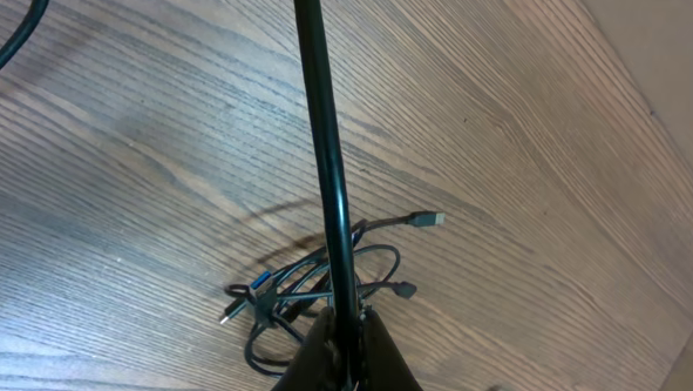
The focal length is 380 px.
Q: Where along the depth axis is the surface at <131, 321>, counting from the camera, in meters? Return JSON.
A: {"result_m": 0.303}
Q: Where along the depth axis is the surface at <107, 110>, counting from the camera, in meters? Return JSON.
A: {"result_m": 0.265}
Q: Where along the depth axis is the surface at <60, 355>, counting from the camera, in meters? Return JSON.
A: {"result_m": 0.288}
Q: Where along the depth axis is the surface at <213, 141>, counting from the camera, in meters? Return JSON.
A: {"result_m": 0.297}
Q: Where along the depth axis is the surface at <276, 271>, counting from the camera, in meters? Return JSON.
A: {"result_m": 0.343}
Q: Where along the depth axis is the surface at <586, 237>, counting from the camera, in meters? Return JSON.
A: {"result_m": 0.514}
